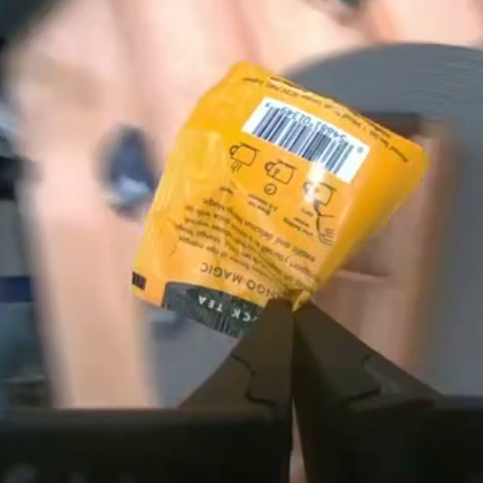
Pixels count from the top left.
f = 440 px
Give a pixel on the yellow tea sachet, and its distance along the optical axis in cm.
(271,201), 10.8 cm

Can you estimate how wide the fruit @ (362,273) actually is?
no fruit in this image

